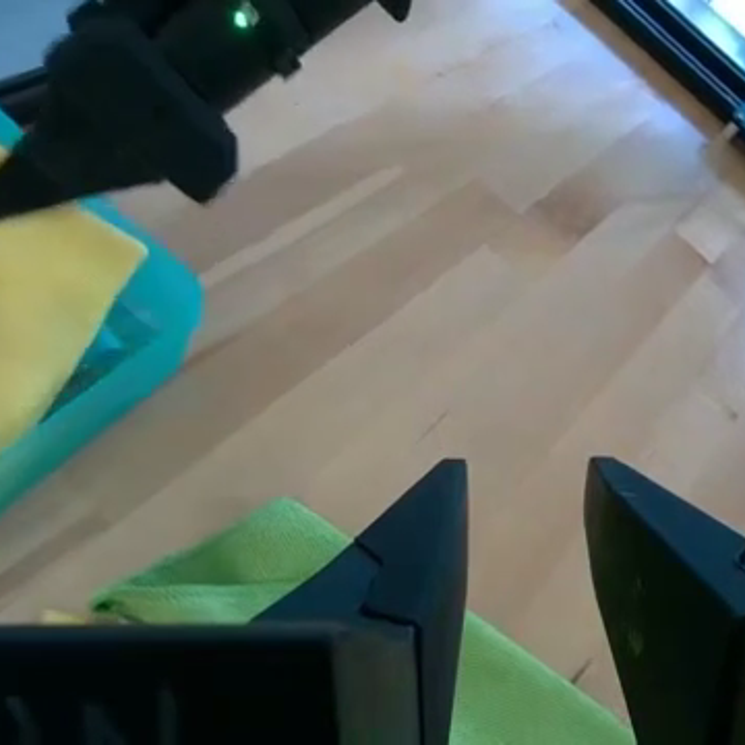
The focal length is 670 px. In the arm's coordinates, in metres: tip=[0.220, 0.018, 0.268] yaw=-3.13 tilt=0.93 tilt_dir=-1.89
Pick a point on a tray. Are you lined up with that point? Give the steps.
Tray: pixel (100, 394)
Going straight down, the gripper lands at: (254, 670)
Gap right in the picture ≈ -0.095 m
Gap up in the picture ≈ 0.113 m
Picture right, in the arm's axes = (cos(yaw), sin(yaw)) = (cos(-3.13), sin(-3.13)) = (-1.000, -0.012)
Picture up, in the arm's axes = (-sin(yaw), cos(yaw)) = (0.012, -1.000)
Move = gap right · picture right + gap up · picture up = -0.095 · (-1.000, -0.012) + 0.113 · (0.012, -1.000) = (0.096, -0.112) m
Goal = tip + move = (0.220, 0.018) + (0.096, -0.112) = (0.316, -0.094) m
Distance to move = √(0.096² + (-0.112)²) = 0.148 m
Lined up (within 0.02 m)? 0.148 ≥ 0.02, so no
